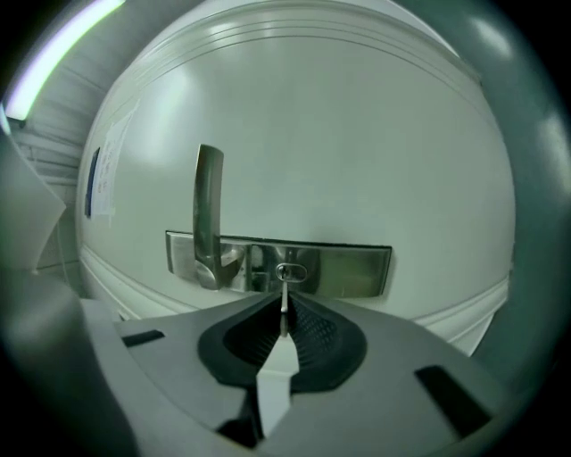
Give me the direct distance from the surface at (326,112) to the key seen at (284,301). In m, please. Return JSON.

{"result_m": 0.22}

how far away is the key seen at (284,301) from the camera in this shot
In m, please. Return JSON.

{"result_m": 0.10}

Tell me whether the surface at (219,253) is closer to the camera than the surface at (296,245). Return JSON.

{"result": true}

dist the surface at (296,245) to the surface at (255,285) in m? Return JSON.

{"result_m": 0.07}

Guess how far the surface at (226,197) is from the lens. In m, please. Return JSON.

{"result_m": 0.16}

